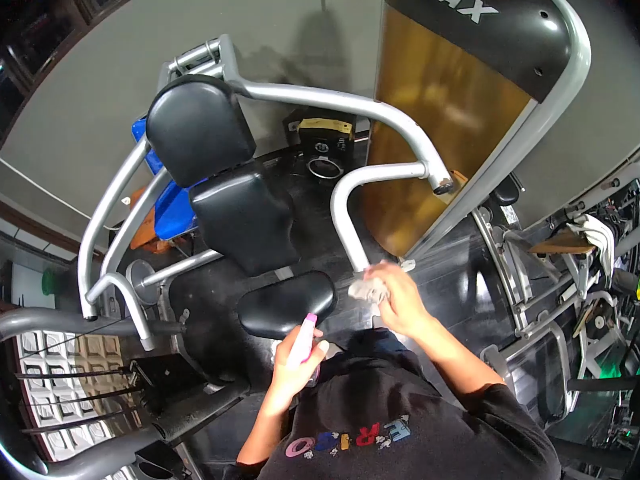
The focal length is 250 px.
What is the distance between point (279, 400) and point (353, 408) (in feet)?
0.404

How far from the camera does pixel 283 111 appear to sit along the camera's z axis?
1280 millimetres

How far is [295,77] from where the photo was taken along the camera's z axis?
112.0 cm

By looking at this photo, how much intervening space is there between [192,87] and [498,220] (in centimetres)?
193.0

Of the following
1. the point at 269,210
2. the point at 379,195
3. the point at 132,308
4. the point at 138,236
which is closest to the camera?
the point at 132,308

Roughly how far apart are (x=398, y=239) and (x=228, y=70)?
3.777ft

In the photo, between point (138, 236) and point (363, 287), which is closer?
point (363, 287)

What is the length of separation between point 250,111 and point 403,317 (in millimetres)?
1303

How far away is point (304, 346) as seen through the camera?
33.9 centimetres

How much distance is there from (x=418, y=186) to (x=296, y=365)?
2.677ft

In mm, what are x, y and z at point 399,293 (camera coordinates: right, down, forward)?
(119, 79, 347)

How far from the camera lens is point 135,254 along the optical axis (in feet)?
4.509

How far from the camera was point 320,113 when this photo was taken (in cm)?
123.5

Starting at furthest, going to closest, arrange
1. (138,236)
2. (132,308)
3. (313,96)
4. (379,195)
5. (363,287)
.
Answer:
(138,236) → (379,195) → (313,96) → (132,308) → (363,287)

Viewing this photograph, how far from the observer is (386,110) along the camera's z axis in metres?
0.483

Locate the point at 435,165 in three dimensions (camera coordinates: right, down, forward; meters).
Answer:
(0.243, -0.159, 0.461)

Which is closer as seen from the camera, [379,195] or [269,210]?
[269,210]

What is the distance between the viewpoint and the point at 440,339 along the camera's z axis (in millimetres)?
341

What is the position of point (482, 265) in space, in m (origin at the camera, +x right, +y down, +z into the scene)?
(1.105, 0.159, 1.402)

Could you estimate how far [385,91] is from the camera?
674 mm

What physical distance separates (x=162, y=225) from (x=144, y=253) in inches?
25.82

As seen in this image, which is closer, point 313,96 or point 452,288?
point 313,96

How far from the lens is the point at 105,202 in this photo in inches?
19.62
